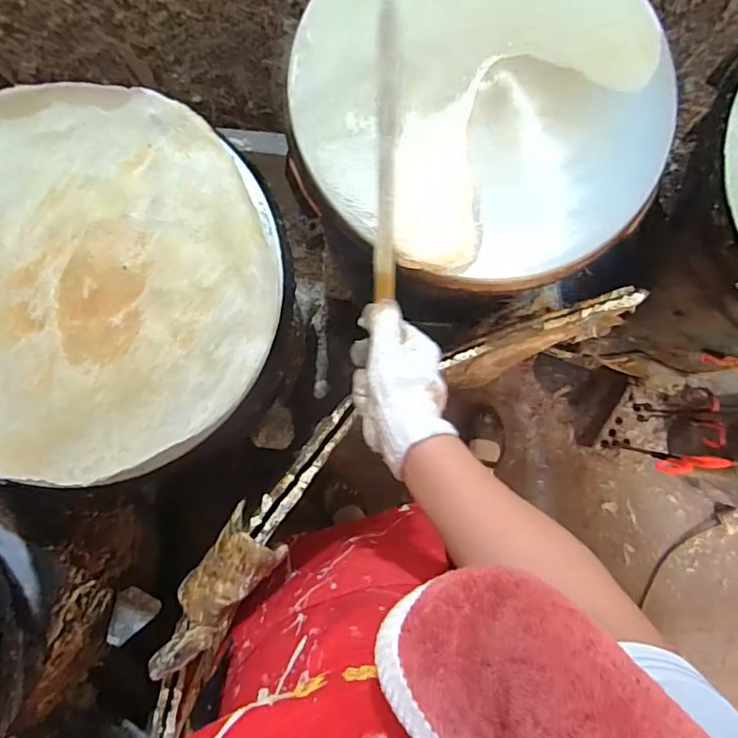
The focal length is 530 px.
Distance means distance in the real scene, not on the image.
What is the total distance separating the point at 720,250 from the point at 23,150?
71.4cm

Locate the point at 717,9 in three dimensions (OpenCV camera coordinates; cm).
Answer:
(53.8, -55.5, 81.4)

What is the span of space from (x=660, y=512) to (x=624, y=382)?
366 mm

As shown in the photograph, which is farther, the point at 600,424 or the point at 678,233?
the point at 600,424

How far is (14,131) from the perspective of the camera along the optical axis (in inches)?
20.08

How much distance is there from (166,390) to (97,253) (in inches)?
5.77

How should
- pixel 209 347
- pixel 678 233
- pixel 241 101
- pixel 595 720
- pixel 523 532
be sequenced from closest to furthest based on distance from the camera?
pixel 595 720
pixel 523 532
pixel 209 347
pixel 678 233
pixel 241 101

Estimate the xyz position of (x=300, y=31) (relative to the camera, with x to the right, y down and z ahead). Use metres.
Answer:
(-0.068, -0.335, 0.524)

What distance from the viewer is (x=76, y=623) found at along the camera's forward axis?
0.641m

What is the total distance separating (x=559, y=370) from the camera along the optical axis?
4.597 ft

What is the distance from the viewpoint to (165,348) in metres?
0.502

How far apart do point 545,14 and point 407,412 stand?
1.443 ft

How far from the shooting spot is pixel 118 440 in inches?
19.47

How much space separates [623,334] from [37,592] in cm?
88.4

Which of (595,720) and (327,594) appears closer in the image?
(595,720)

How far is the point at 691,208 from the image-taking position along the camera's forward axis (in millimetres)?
600

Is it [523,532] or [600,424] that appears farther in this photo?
[600,424]

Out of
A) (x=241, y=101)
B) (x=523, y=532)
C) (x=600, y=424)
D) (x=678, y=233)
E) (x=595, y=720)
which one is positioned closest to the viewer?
(x=595, y=720)

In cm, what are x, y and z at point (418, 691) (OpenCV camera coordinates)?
(2.0, 13.3, 22.0)

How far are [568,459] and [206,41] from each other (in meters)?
1.282

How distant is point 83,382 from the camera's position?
498mm

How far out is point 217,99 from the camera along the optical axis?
1.206 m

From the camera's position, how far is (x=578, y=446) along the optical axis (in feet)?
4.671
